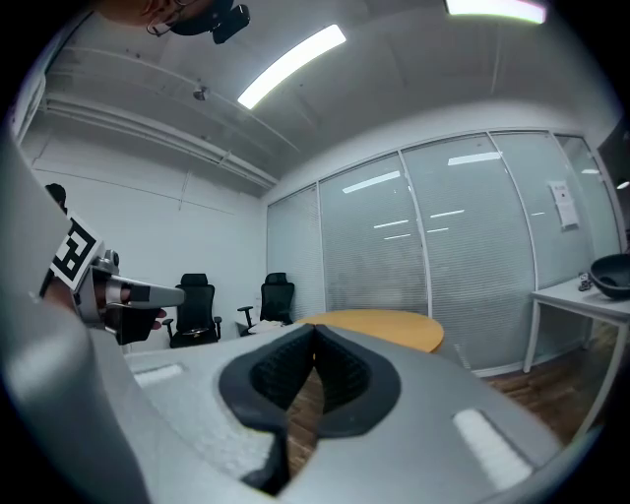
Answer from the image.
Depth of the table at (394, 325) from the viewer?
0.85 m
Estimate the distance between the camera and the spot at (334, 253).
1.74 m
Quick one: depth of the spot at (404, 209)?
1.33 m
So how far away from us is the spot at (223, 149) in this picture?
2.10 m
need distance the spot at (238, 234) to the spot at (320, 139)
2.05 m
Which is further off, the spot at (320, 139) or the spot at (410, 214)?
The spot at (320, 139)
Taking 1 m as the threshold, is the spot at (258, 233) beyond it from the camera? Answer yes or no.
Yes
